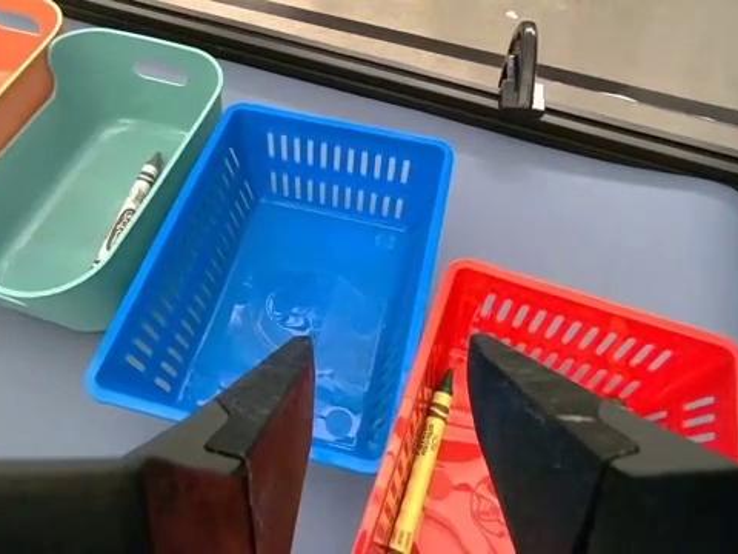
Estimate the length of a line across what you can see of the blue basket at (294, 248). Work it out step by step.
Actual size ≈ 11.3 cm
Edges: (156, 239), (424, 314)
Apparent size = √((424 - 156)² + (314 - 239)²) = 278 px
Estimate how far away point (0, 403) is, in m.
0.23
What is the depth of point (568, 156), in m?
0.31
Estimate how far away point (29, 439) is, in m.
0.22
